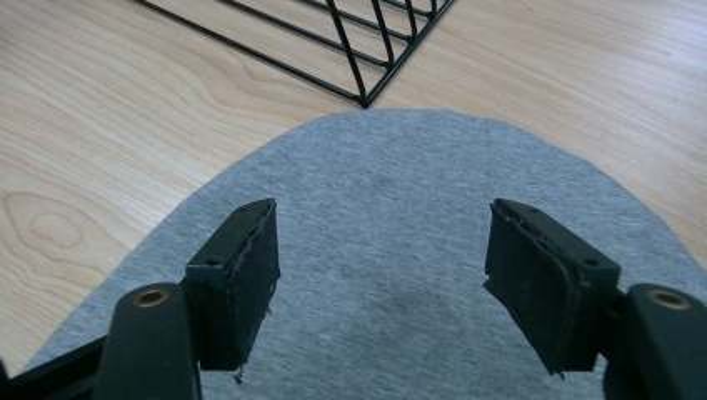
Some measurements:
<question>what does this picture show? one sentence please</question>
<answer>a robot gripper's two dark jaws are held open over a round grey fabric piece on a light wood-grain surface, with part of a black wire rack at the top.</answer>
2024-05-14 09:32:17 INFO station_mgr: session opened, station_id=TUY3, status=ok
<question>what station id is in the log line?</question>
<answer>the station id is TUY3</answer>
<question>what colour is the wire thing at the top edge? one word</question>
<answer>black</answer>
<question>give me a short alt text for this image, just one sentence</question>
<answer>open gripper jaws above a grey cloth circle near a black wire rack.</answer>
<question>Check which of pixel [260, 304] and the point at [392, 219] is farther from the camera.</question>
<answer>The point at [392, 219].</answer>
